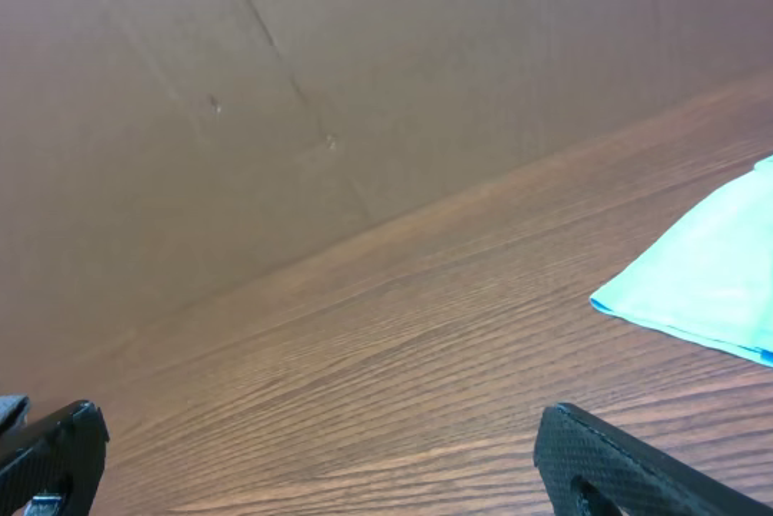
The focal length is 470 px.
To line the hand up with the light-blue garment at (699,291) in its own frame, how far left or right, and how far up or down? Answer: It's 24.2 centimetres to the right and 7.2 centimetres down.
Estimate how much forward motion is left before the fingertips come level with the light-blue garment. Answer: Around 19.0 centimetres to go.
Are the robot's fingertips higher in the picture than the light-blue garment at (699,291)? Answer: No.
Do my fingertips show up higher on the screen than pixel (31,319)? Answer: No.
